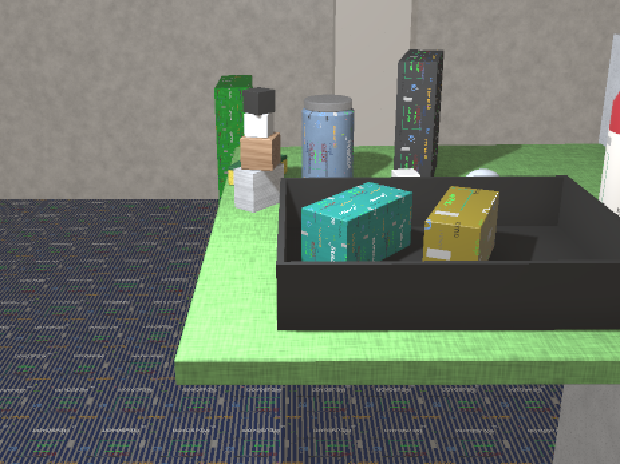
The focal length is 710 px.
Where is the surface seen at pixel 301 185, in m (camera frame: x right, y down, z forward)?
(-0.011, -0.066, 0.992)

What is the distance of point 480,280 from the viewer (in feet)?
2.387

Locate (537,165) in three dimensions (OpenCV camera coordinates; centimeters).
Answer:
(41.8, -12.3, 132.2)

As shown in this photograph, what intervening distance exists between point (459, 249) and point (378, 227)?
10.9 centimetres

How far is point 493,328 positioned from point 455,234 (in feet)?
0.395

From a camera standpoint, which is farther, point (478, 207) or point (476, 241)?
point (478, 207)

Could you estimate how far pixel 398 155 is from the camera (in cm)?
118.0

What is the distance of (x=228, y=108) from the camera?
8.962 feet

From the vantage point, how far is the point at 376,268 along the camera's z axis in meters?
0.720

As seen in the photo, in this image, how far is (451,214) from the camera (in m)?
0.844

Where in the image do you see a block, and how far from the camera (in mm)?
(259,100), 1034 mm

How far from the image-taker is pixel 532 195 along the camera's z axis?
3.301 feet

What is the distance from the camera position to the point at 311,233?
2.849 ft

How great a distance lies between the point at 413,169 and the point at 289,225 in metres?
0.268

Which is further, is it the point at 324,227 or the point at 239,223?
the point at 239,223

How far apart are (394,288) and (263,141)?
410 mm

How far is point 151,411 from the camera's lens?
85.17 inches

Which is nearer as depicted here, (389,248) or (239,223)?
(389,248)

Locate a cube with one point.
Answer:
(260,153)
